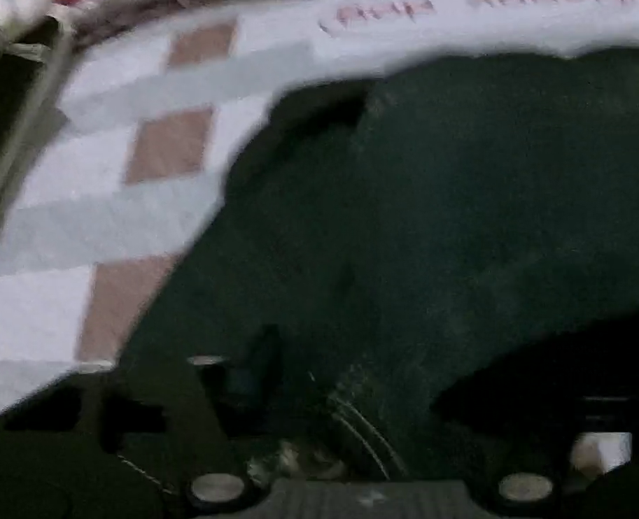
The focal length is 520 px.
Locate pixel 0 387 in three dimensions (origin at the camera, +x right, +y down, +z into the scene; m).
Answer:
(-0.214, 0.085, 0.296)

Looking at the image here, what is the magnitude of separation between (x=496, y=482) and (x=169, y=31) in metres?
0.517

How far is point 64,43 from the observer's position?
18.33 inches

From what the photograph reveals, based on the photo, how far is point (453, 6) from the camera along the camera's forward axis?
0.390 m

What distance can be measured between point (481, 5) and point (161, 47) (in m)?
0.298

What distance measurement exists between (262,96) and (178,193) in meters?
0.099

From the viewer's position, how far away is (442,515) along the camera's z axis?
59 mm

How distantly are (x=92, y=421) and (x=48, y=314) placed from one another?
0.925 feet

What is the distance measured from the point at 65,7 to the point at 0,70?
139 millimetres

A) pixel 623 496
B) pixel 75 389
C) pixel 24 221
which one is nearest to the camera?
pixel 623 496

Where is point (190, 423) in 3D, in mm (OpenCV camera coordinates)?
(-22, 27, 82)

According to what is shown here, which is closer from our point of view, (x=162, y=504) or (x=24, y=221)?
(x=162, y=504)

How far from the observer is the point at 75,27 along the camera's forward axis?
49.5 centimetres

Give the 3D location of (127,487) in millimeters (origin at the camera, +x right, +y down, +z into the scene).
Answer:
(-26, 31, 63)

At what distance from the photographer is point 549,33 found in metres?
0.346

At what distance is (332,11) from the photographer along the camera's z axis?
0.424 metres

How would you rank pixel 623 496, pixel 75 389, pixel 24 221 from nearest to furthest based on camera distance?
pixel 623 496
pixel 75 389
pixel 24 221

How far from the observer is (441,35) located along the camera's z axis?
37.1 cm

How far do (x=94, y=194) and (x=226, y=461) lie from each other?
35.0 cm

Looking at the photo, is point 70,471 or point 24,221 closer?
point 70,471

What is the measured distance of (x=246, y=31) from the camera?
440 millimetres

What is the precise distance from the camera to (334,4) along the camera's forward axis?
43.0 cm

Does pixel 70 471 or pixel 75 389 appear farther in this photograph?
pixel 75 389
